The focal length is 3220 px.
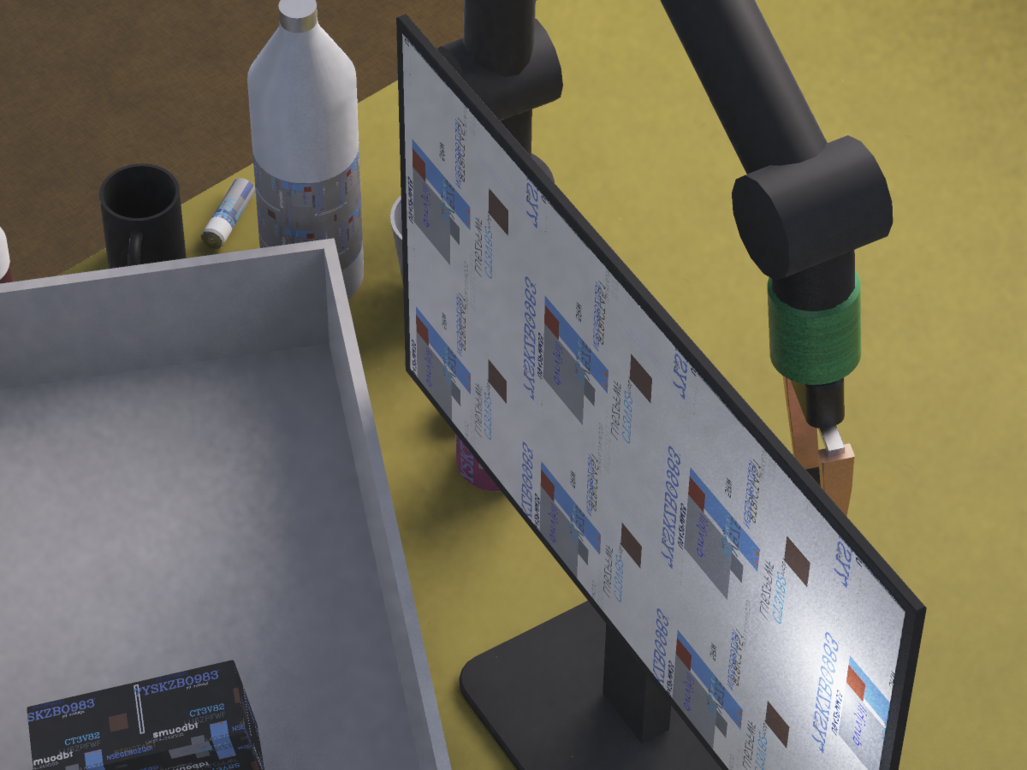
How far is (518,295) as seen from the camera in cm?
227.5

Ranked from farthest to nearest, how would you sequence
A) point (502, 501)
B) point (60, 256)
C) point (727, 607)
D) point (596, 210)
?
1. point (60, 256)
2. point (596, 210)
3. point (502, 501)
4. point (727, 607)

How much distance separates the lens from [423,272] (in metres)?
2.423

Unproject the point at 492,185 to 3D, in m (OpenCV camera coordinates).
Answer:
(-0.015, -0.138, 2.234)

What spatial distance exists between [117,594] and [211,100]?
156.8cm

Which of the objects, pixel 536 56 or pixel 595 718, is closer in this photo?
pixel 595 718

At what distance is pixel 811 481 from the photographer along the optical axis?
78.41 inches

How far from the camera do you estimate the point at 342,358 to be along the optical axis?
2610mm

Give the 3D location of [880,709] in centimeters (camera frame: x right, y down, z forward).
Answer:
(23.0, 20.4, 202.6)

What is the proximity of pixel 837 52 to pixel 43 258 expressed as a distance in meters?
1.240

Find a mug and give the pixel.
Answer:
(141, 216)

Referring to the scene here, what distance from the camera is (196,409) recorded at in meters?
2.678

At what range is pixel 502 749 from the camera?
96.75 inches

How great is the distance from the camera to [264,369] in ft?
8.884

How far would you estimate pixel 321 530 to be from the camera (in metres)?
2.596

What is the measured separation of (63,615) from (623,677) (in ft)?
1.481

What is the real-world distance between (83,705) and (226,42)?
6.129 ft

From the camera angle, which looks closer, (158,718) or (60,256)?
(158,718)
